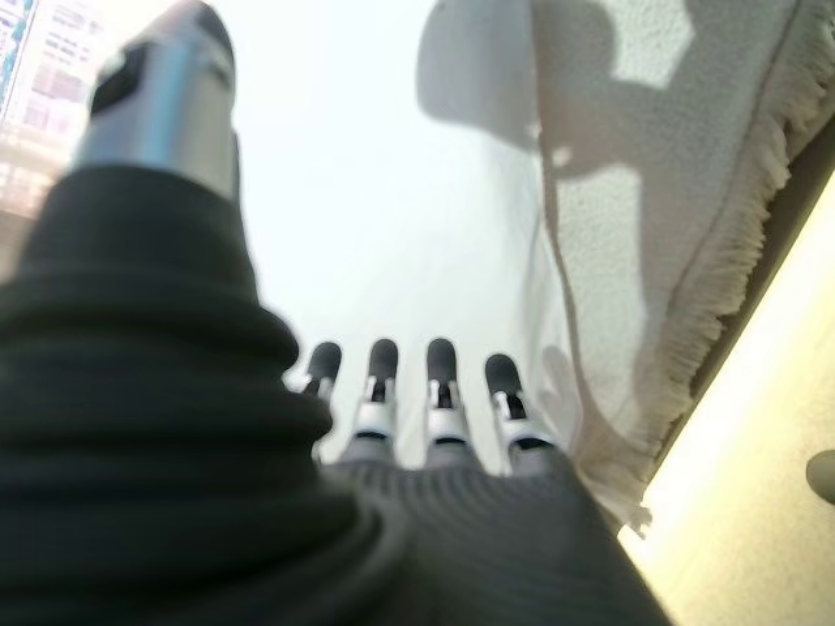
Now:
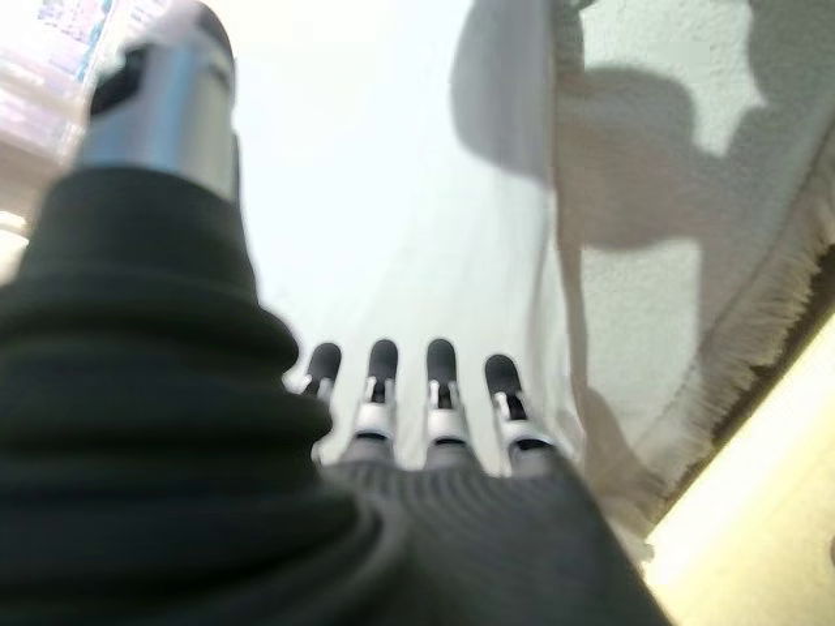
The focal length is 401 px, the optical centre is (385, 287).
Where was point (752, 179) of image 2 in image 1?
[699, 133]
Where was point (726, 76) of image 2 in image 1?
[663, 35]
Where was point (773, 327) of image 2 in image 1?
[733, 275]
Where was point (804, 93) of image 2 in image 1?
[738, 45]
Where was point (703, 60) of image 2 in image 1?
[641, 22]
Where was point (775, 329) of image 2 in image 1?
[736, 276]
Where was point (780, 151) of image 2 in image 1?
[722, 104]
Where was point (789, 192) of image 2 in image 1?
[735, 142]
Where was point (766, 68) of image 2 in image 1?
[700, 24]
